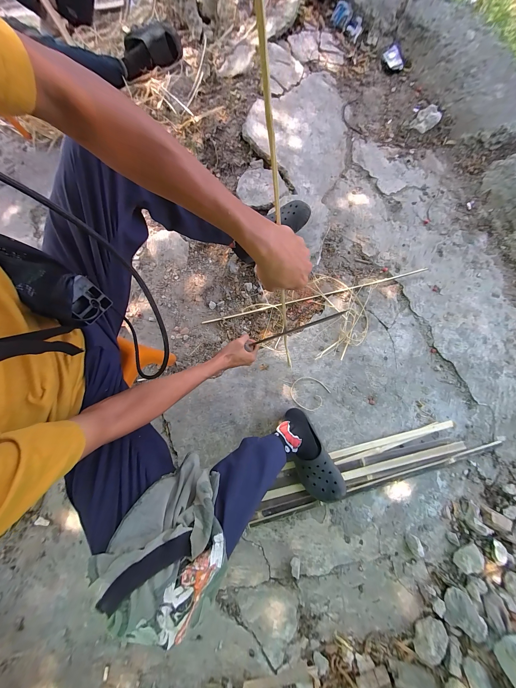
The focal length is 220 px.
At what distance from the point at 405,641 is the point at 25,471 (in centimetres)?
111.6

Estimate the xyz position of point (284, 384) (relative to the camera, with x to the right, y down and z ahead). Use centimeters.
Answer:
(9.2, 14.4, 77.8)

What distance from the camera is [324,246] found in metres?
0.890

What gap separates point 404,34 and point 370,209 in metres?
0.925

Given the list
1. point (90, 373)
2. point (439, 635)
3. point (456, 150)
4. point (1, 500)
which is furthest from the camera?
point (456, 150)

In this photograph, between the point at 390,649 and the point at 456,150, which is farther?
the point at 456,150

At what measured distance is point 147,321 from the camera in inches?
33.57

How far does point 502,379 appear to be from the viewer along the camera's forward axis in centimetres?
79.1

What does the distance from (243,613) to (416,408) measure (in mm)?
854

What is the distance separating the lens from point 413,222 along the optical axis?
92.3cm

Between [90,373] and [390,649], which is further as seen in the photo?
[390,649]

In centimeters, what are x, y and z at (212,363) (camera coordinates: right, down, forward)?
(-11.5, 4.9, 54.9)

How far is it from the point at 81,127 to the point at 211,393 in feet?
2.200

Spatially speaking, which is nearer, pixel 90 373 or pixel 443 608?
pixel 90 373

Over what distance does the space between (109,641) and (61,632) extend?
14.7 cm

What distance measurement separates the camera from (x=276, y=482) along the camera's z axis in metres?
0.717

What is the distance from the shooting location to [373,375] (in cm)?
79.5

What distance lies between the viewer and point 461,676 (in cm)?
61.1

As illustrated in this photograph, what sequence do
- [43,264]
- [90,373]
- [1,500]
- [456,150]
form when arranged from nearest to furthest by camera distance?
[1,500] → [43,264] → [90,373] → [456,150]

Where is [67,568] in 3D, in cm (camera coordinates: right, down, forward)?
(-59.7, 70.2, 68.5)

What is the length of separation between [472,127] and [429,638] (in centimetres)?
185.9

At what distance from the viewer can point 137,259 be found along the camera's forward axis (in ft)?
2.982

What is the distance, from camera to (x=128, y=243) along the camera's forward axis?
1.761 ft
